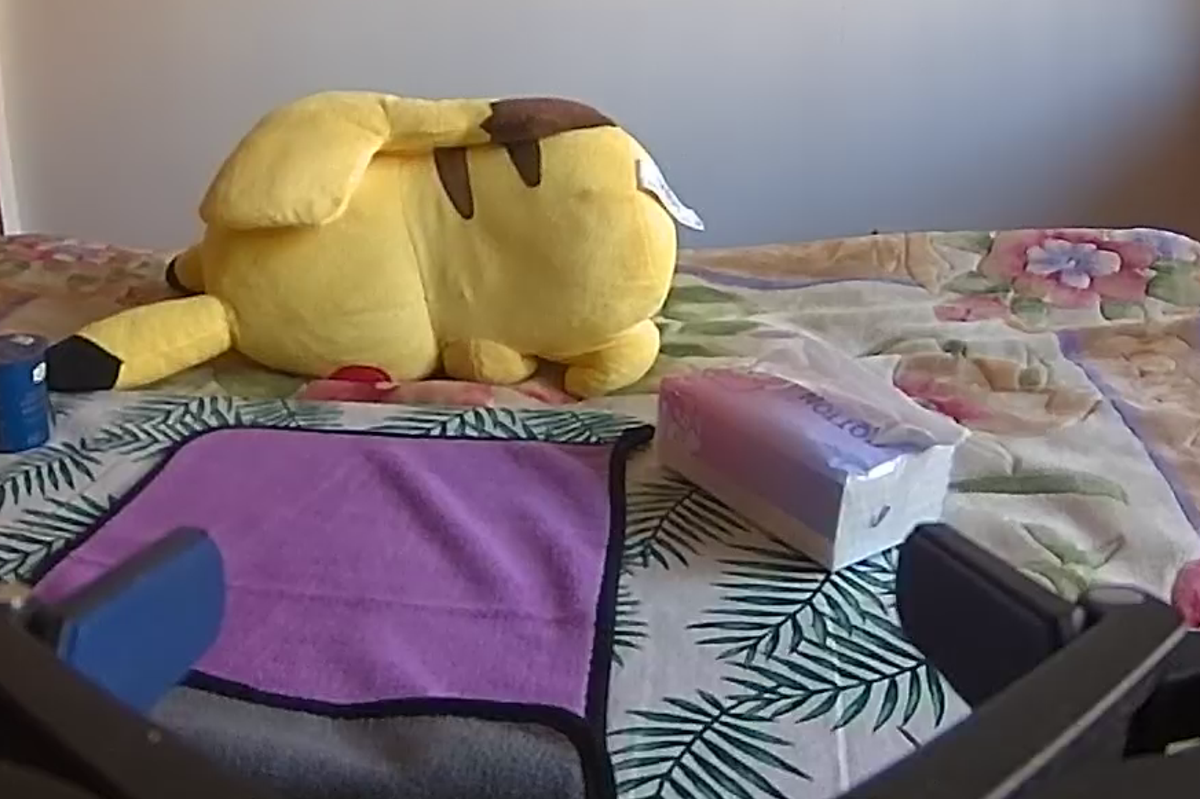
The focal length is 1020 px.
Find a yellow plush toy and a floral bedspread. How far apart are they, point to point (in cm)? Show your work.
Yellow plush toy: at (479, 241), depth ~ 74.9 cm
Floral bedspread: at (1122, 451), depth ~ 60.3 cm
Difference in the image plane ~ 45.7 cm
Depth difference = 74.9 - 60.3 = 14.6 cm
Straight-line distance = sqrt(difference in the image plane**2 + depth difference**2) = sqrt(45.7**2 + 14.6**2) = 48.0 cm
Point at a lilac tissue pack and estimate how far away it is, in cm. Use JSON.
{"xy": [801, 439], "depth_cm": 48.3}
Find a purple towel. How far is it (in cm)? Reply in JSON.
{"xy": [388, 570], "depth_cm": 46.8}
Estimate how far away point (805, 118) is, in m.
1.672
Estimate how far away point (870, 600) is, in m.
0.446
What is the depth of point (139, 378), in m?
0.703
